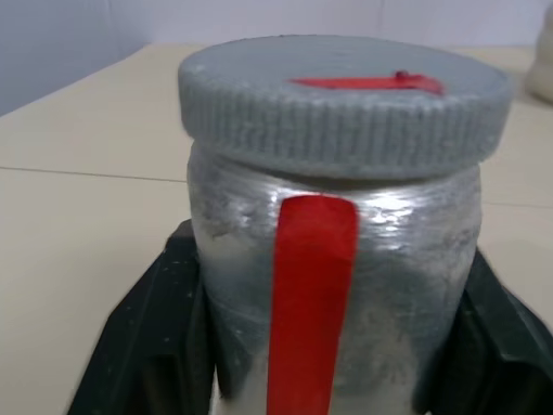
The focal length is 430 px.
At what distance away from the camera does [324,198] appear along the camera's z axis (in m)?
0.054

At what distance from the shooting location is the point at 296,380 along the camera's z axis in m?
0.061

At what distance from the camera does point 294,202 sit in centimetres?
5.5

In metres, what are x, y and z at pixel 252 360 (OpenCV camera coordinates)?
(-0.004, 0.023, 0.064)

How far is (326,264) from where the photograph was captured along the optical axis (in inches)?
2.16

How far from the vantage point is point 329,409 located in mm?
64

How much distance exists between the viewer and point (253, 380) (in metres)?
0.066

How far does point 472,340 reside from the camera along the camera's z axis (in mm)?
61

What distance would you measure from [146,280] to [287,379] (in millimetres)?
27

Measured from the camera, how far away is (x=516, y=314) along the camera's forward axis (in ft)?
0.204

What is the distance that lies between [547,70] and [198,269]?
428 millimetres

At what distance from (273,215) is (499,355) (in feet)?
0.116

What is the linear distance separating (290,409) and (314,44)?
61 millimetres

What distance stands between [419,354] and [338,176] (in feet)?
0.099

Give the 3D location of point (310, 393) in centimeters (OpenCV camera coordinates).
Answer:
(0.5, 2.7, 6.2)

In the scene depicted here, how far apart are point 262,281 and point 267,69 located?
3.0cm

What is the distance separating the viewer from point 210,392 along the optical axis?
2.86 inches

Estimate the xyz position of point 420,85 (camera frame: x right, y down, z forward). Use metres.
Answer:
(0.019, -0.017, 0.057)
